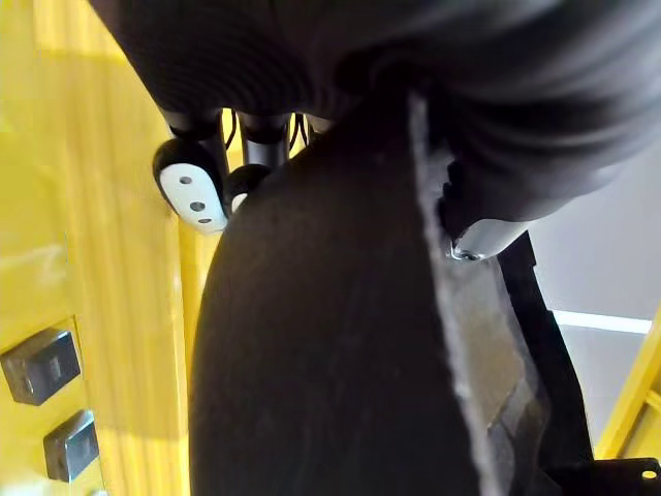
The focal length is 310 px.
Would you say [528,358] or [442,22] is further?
[528,358]

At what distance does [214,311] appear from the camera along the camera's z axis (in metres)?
0.08

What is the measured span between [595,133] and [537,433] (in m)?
0.15

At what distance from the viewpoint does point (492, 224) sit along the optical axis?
0.08 meters

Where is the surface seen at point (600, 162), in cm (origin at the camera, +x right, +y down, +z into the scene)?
(4.9, -1.8, 5.9)

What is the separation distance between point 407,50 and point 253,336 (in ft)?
0.20

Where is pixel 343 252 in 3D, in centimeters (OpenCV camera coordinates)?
(0.1, -0.1, 6.2)

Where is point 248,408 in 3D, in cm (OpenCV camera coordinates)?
(-1.9, 3.1, 6.6)

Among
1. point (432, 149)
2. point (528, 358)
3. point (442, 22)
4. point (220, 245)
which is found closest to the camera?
point (442, 22)

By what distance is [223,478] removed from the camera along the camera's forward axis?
0.223 feet

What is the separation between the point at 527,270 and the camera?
6.75 inches

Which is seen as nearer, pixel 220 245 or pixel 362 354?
pixel 362 354

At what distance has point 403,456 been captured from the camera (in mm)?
50

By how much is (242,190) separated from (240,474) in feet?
0.29

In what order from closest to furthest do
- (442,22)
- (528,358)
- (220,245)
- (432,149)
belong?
(442,22), (432,149), (220,245), (528,358)

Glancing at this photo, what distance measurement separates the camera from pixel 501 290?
0.16 meters

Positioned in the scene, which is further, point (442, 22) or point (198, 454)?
point (198, 454)

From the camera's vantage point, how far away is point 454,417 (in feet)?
0.16

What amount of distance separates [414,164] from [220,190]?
0.273 ft

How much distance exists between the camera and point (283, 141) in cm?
12.3

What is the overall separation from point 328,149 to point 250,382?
0.178 feet

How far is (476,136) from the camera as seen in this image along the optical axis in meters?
0.06

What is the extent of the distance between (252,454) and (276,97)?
0.08 metres
